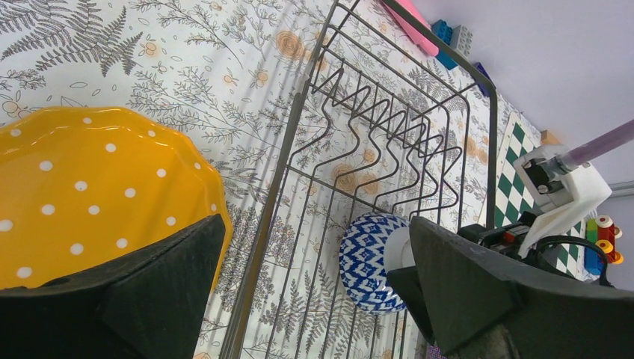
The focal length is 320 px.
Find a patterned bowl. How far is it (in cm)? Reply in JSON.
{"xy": [375, 250], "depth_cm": 32.6}
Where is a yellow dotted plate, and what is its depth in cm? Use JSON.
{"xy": [111, 182], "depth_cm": 26.6}
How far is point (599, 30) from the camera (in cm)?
50.6
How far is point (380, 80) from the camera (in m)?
0.482
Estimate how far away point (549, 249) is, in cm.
23.6
